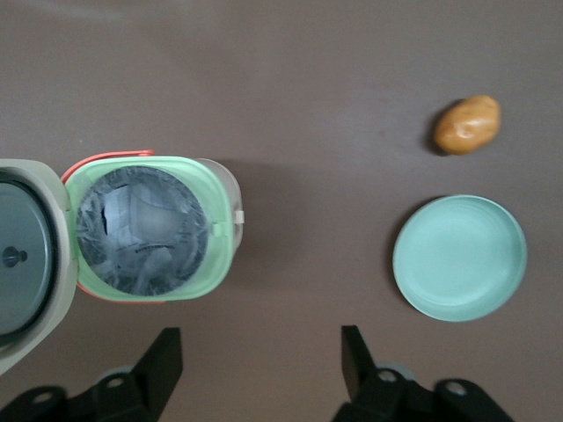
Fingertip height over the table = 374mm
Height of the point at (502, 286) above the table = 18mm
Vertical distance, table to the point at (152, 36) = 0mm
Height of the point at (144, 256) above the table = 184mm
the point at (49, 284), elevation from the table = 222mm
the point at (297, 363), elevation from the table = 0mm
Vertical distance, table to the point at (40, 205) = 215mm
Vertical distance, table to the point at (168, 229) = 182mm
